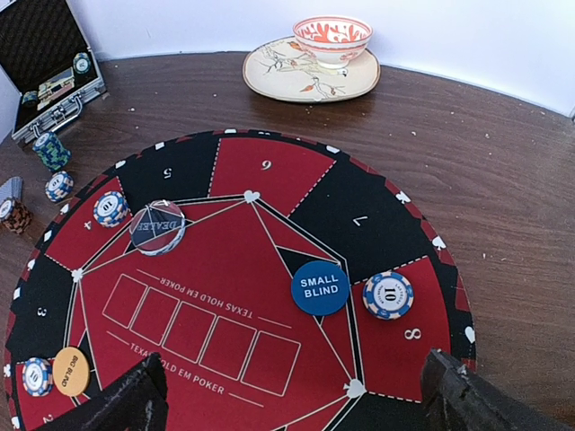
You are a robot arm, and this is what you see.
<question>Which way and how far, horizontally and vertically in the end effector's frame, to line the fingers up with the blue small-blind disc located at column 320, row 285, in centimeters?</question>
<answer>Aligning the claw with the blue small-blind disc located at column 320, row 285 in the gripper's own frame takes 2.1 centimetres right and 6.7 centimetres down.</answer>
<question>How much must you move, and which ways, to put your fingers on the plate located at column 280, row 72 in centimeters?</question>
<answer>Getting the fingertips onto the plate located at column 280, row 72 requires moving 2.0 centimetres left, 11.0 centimetres up and 40.5 centimetres forward.</answer>
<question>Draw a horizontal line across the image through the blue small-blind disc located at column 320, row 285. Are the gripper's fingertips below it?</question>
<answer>Yes.</answer>
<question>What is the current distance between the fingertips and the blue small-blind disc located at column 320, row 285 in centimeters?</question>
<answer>Measured at the fingertips, my distance to the blue small-blind disc located at column 320, row 285 is 15.7 centimetres.</answer>
